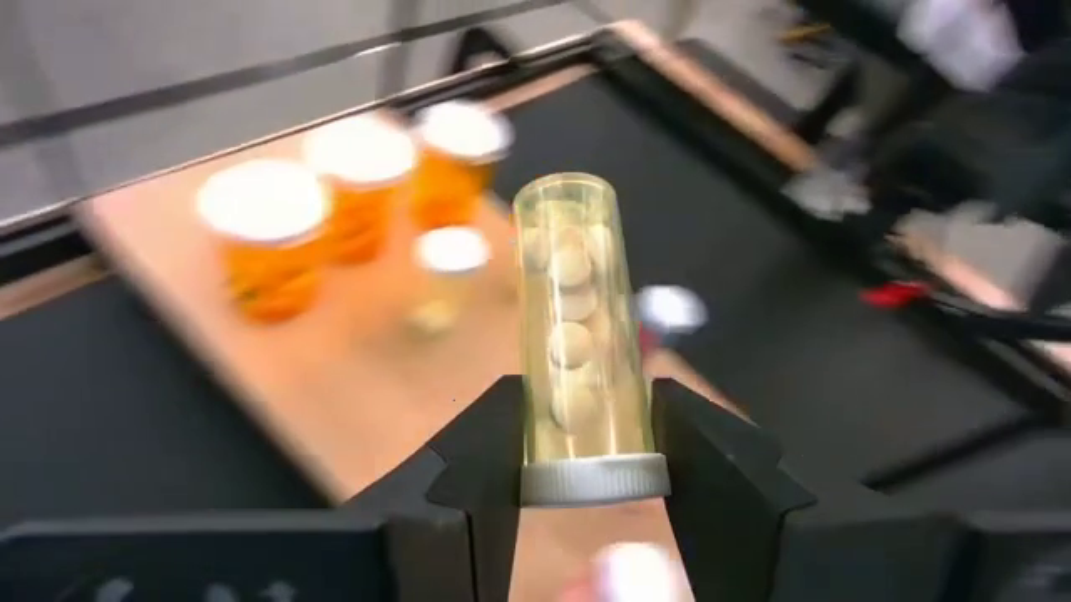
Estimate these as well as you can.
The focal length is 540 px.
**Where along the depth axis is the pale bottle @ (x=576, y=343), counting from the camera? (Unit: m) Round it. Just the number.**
0.09

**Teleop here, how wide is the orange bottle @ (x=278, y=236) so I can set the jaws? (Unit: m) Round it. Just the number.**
0.05

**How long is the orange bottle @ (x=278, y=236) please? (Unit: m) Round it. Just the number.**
0.08

